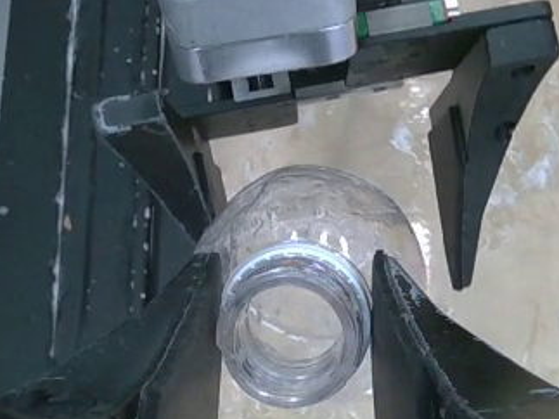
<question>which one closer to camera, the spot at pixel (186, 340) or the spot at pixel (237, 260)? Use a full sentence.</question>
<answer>Comparing the spot at pixel (186, 340) with the spot at pixel (237, 260), the nearer to the camera is the spot at pixel (186, 340).</answer>
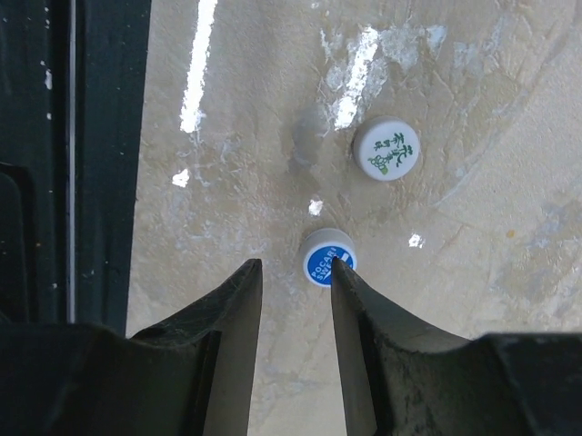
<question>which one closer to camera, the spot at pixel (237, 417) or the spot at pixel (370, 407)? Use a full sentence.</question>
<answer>Comparing the spot at pixel (237, 417) with the spot at pixel (370, 407), the nearer to the camera is the spot at pixel (370, 407).</answer>
